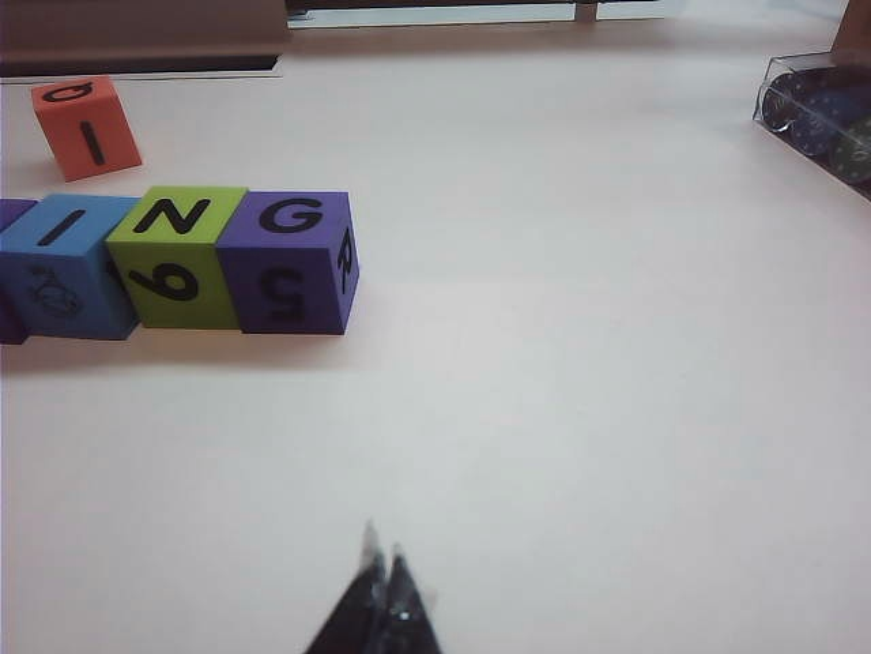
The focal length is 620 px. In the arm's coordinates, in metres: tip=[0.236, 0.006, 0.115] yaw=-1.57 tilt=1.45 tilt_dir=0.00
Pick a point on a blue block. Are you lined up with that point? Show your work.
Blue block: at (64, 289)
Where the gripper would land, going straight down: below the image
Offset right in the image ≈ -0.169 m
Offset up in the image ≈ 0.176 m
Image right, in the arm's axes = (cos(yaw), sin(yaw)) = (cos(-1.57), sin(-1.57)) = (0.001, -1.000)
Image up, in the arm's axes = (-sin(yaw), cos(yaw)) = (1.000, 0.001)
Move = offset right * image right + offset up * image up = -0.169 * (0.001, -1.000) + 0.176 * (1.000, 0.001) = (0.176, 0.169) m
New position = tip + move = (0.236, 0.006) + (0.176, 0.169) = (0.412, 0.175) m
Distance to move = sqrt(0.176^2 + 0.169^2) = 0.244 m
Lined up (within 0.02 m)? 0.244 >= 0.02, so no
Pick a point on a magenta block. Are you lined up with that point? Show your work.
Magenta block: at (286, 244)
Where the gripper would land, going straight down: below the image
Offset right in the image ≈ -0.064 m
Offset up in the image ≈ 0.180 m
Image right, in the arm's axes = (cos(yaw), sin(yaw)) = (cos(-1.57), sin(-1.57)) = (0.001, -1.000)
Image up, in the arm's axes = (-sin(yaw), cos(yaw)) = (1.000, 0.001)
Move = offset right * image right + offset up * image up = -0.064 * (0.001, -1.000) + 0.180 * (1.000, 0.001) = (0.180, 0.064) m
New position = tip + move = (0.236, 0.006) + (0.180, 0.064) = (0.416, 0.070) m
Distance to move = sqrt(0.180^2 + 0.064^2) = 0.191 m
Lined up (within 0.02 m)? 0.191 >= 0.02, so no
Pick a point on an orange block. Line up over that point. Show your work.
Orange block: at (79, 112)
Where the gripper would land, going straight down: below the image
Offset right in the image ≈ -0.240 m
Offset up in the image ≈ 0.352 m
Image right, in the arm's axes = (cos(yaw), sin(yaw)) = (cos(-1.57), sin(-1.57)) = (0.001, -1.000)
Image up, in the arm's axes = (-sin(yaw), cos(yaw)) = (1.000, 0.001)
Move = offset right * image right + offset up * image up = -0.240 * (0.001, -1.000) + 0.352 * (1.000, 0.001) = (0.352, 0.240) m
New position = tip + move = (0.236, 0.006) + (0.352, 0.240) = (0.588, 0.246) m
Distance to move = sqrt(0.352^2 + 0.240^2) = 0.426 m
Lined up before moving (within 0.02 m)? 0.426 >= 0.02, so no
